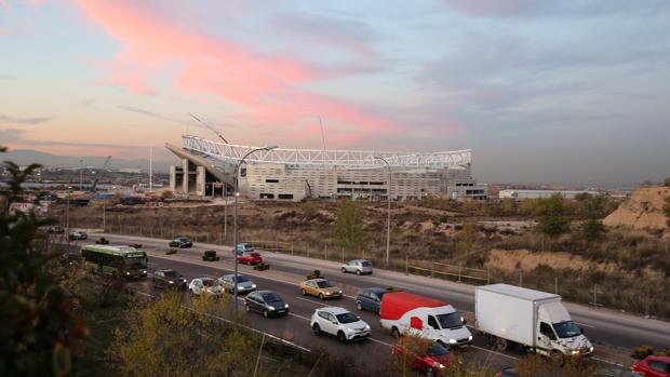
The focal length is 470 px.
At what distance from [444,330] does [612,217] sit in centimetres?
4772

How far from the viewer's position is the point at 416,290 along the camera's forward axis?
107 feet

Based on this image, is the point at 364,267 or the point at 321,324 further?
the point at 364,267

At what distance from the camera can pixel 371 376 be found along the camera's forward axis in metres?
16.1

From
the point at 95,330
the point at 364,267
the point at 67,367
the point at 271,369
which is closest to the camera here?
the point at 67,367

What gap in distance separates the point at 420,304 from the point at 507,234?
4359 cm

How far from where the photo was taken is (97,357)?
17.7 meters

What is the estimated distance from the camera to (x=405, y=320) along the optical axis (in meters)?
21.4

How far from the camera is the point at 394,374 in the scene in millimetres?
15719

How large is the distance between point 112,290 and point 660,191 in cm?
5666

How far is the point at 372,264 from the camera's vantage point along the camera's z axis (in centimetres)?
4256

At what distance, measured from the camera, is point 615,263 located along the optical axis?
37469mm

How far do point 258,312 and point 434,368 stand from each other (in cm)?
1255

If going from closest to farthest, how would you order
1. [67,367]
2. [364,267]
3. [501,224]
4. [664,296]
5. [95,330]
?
[67,367] < [95,330] < [664,296] < [364,267] < [501,224]

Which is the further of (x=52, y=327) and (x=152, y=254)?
(x=152, y=254)

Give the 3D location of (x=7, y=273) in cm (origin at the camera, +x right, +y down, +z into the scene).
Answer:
(-253, 66, 360)

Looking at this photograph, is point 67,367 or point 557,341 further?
point 557,341

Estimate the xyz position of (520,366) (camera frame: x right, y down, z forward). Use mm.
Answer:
(5144, 4949, 12977)

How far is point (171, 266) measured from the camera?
139ft

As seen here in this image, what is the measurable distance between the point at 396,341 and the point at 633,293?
57.1ft

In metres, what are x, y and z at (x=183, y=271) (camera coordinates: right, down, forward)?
(-12.81, 7.02, 39.44)

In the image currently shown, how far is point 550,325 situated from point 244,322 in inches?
471

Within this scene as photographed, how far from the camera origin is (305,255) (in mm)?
49031
